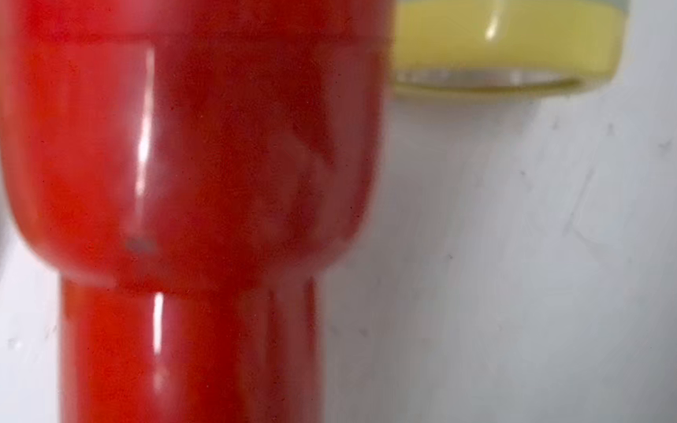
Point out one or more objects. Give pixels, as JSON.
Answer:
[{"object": "held red flashlight", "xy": [188, 102]}]

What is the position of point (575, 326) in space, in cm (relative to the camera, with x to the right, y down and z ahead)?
(6.1, 2.9, 16.9)

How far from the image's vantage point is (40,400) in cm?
11.0

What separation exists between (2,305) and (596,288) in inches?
6.07

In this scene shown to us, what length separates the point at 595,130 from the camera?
16.0 centimetres

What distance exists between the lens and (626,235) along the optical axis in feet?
0.56

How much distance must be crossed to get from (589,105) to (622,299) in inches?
2.05

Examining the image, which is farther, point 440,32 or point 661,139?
point 661,139

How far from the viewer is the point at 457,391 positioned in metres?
0.16

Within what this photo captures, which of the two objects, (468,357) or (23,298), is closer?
(23,298)

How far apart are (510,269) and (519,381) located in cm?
3.0

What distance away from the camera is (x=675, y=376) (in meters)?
0.19

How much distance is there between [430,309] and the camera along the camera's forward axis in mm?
149

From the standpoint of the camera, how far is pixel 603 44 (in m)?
0.10

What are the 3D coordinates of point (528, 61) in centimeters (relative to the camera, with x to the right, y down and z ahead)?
(2.8, -2.2, 9.5)

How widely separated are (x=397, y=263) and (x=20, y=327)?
0.304ft

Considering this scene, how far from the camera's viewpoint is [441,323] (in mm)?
151
